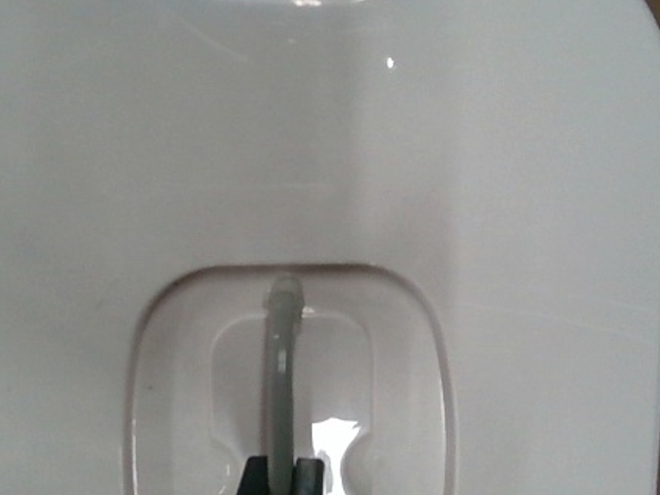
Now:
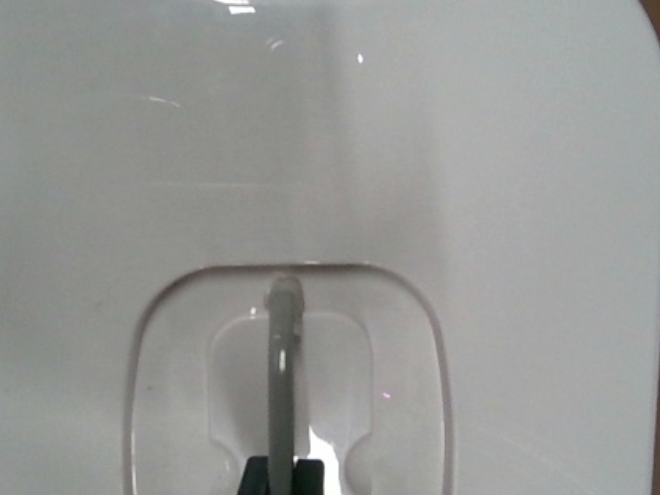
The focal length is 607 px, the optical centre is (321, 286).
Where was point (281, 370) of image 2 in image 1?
moved
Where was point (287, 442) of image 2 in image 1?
moved
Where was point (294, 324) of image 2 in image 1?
moved
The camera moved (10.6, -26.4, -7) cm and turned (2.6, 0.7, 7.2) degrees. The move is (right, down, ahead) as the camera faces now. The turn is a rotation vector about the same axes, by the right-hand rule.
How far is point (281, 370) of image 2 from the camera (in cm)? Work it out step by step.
Same point in image 1: it moved, so can't triangulate
Estimated depth ≈ 15.9 cm
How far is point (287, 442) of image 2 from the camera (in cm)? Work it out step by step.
Same point in image 1: it moved, so can't triangulate
Estimated depth ≈ 15.1 cm
